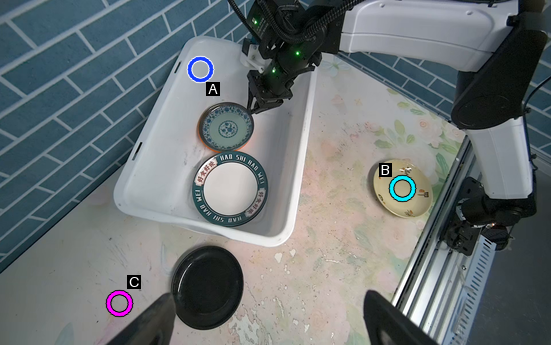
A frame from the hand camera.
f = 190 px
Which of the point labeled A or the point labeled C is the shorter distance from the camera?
The point labeled C.
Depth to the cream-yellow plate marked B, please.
20.2 inches.
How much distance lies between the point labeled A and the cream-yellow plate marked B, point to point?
23.5 inches.
